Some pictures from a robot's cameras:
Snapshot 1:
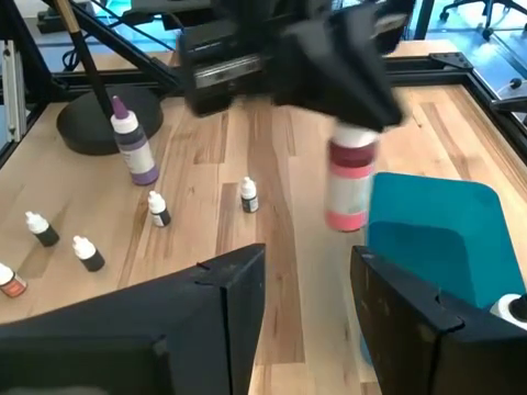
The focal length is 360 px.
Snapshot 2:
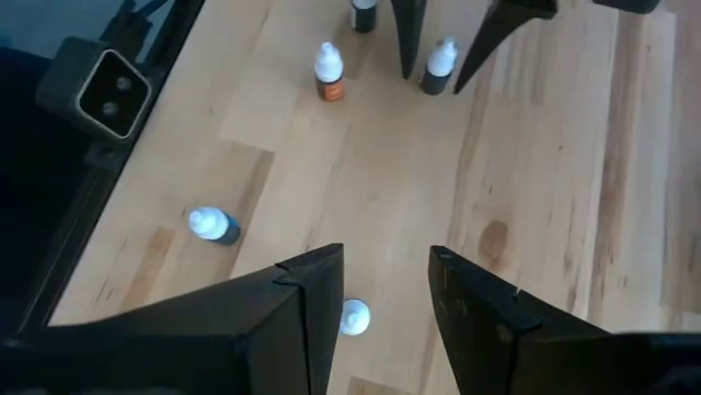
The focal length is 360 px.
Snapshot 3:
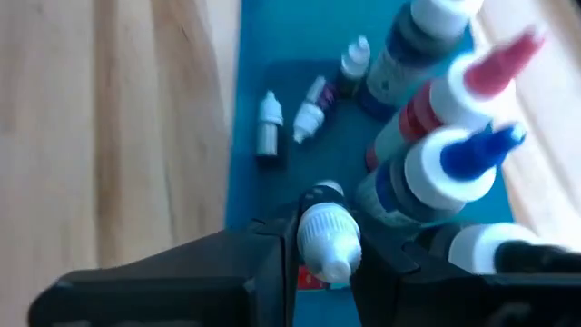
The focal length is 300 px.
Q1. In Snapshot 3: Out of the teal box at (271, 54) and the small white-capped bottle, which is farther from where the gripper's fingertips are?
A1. The teal box

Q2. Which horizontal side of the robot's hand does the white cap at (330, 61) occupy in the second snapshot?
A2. Left

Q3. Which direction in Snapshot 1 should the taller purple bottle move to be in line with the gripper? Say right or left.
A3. Right

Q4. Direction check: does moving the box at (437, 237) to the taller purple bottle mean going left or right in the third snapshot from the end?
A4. Left

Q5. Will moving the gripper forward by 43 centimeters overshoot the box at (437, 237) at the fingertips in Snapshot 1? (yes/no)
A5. Yes

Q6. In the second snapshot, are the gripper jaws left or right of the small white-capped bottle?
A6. Right

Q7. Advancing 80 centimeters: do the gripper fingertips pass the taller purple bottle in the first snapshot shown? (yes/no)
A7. Yes

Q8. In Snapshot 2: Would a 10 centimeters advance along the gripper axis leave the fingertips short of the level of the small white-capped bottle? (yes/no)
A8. No

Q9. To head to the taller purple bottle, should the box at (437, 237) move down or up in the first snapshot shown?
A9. Up

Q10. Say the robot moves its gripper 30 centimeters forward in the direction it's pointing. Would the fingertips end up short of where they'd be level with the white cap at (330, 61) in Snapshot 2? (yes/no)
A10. No

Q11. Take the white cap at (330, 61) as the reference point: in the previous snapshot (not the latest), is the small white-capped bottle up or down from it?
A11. Down

